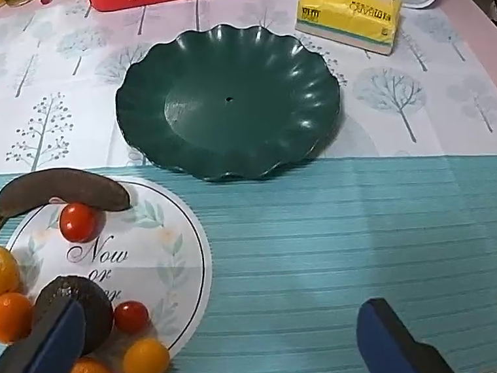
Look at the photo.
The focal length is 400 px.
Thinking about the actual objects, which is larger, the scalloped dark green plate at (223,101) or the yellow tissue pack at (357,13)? The scalloped dark green plate
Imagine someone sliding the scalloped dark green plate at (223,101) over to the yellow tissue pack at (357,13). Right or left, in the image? Right
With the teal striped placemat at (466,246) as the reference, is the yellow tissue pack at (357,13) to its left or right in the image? Left
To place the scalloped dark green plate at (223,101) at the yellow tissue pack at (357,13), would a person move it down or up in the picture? Up
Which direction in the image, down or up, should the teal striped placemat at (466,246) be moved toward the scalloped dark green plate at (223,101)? Up
